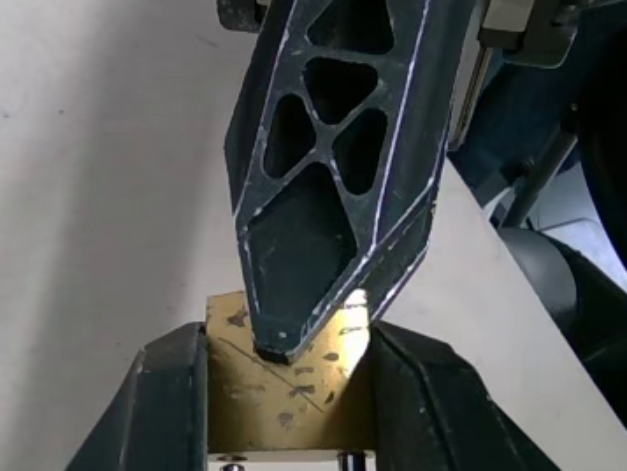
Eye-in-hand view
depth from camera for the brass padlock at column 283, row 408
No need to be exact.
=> About 4 inches
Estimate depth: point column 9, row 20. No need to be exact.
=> About 10 inches
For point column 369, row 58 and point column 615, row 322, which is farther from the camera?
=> Point column 615, row 322
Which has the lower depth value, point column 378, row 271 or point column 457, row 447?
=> Point column 457, row 447
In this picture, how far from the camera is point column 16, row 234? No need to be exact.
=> About 8 inches
